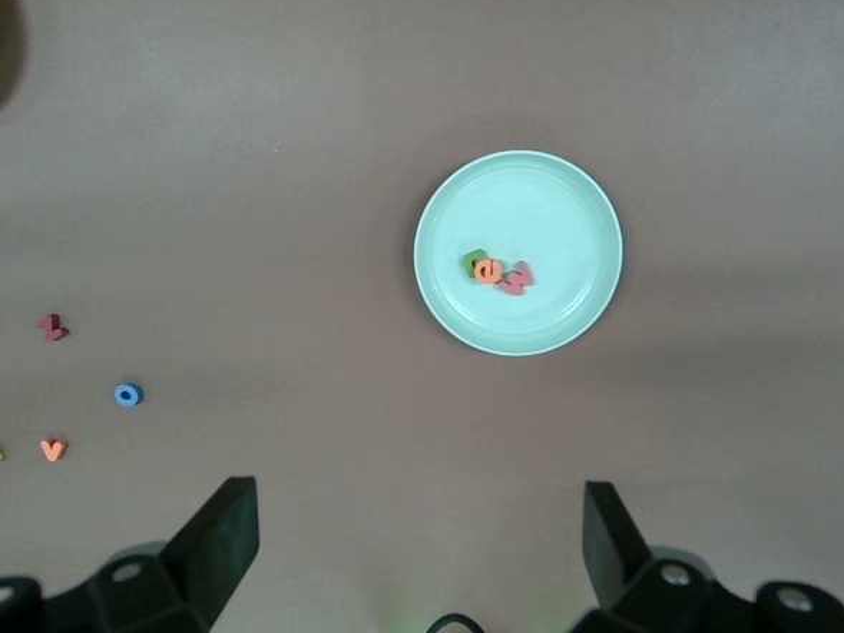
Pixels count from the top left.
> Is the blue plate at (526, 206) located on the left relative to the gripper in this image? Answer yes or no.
No.
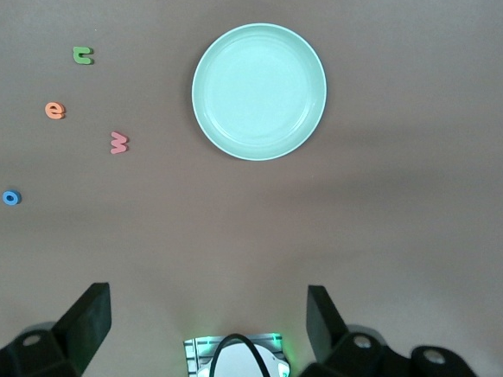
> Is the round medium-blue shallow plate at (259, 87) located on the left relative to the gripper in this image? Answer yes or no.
No.
